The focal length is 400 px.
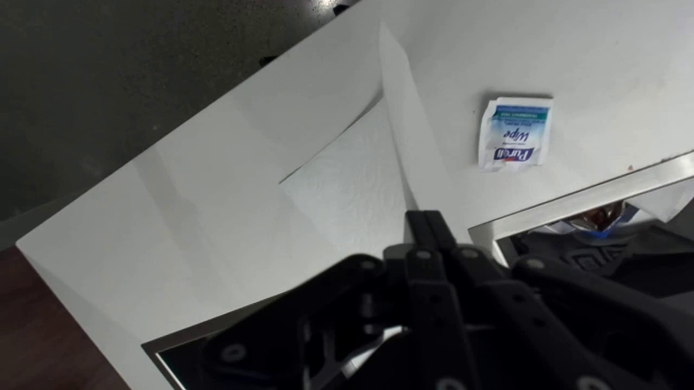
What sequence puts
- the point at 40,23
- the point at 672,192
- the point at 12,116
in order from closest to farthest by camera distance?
the point at 672,192, the point at 40,23, the point at 12,116

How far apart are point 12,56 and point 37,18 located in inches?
9.36

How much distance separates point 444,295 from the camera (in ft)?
0.325

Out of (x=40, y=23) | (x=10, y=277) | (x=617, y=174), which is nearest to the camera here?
(x=617, y=174)

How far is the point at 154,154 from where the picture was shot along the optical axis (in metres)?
0.411

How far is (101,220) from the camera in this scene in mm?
475

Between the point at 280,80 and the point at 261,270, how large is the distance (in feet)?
0.670

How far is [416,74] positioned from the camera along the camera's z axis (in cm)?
30.3

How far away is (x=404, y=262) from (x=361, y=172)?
228mm

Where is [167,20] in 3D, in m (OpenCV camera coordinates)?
(-0.616, -0.596, 1.346)

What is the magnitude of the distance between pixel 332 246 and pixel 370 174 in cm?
8.8

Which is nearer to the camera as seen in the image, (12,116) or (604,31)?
(604,31)

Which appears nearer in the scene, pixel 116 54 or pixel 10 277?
pixel 10 277

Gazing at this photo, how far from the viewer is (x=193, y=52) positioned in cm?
136.7

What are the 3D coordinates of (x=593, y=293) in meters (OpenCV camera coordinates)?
(0.065, 0.026, 0.106)

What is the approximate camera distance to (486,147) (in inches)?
12.09

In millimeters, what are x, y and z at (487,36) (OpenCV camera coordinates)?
(96, -112, 280)

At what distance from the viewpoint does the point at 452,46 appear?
28.8cm

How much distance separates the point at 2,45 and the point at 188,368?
6.948 feet

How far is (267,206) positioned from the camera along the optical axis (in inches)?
15.51

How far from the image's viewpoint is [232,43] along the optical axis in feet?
4.303

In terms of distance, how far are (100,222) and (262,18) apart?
97.1cm
